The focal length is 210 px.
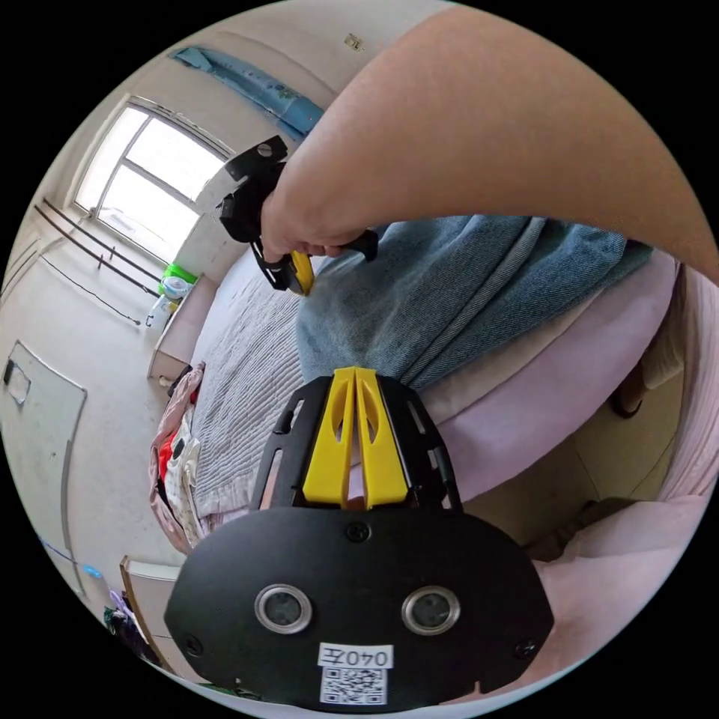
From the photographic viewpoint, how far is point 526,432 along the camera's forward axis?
96mm

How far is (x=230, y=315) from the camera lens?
0.723 meters

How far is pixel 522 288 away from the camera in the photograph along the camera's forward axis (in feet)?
0.344

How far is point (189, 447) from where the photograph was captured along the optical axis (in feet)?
1.195

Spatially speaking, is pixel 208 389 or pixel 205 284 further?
pixel 205 284

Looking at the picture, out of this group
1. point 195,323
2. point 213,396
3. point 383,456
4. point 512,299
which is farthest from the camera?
point 195,323

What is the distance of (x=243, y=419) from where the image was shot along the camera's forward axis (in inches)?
10.96

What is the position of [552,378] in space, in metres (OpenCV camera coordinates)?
(0.110, 0.007, 0.094)

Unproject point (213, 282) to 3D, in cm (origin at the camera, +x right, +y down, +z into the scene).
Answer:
(-152.8, -84.7, 171.7)

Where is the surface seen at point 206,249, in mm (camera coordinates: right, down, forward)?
(-1512, -1117, 1501)

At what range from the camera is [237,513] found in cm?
23.2

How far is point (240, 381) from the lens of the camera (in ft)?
1.107

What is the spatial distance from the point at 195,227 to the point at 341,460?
2378 millimetres

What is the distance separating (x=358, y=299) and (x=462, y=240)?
100 millimetres

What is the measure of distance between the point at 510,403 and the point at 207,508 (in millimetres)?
481

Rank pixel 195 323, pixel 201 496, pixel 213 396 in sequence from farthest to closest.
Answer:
1. pixel 195 323
2. pixel 213 396
3. pixel 201 496

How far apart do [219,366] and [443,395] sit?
1.961 feet

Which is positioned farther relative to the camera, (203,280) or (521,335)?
(203,280)

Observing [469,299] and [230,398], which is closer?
[469,299]

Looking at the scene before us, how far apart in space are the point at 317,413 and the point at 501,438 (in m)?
0.103

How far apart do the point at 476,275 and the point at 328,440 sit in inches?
5.20

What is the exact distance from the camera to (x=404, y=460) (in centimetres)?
7.2

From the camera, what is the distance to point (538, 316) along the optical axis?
0.099m
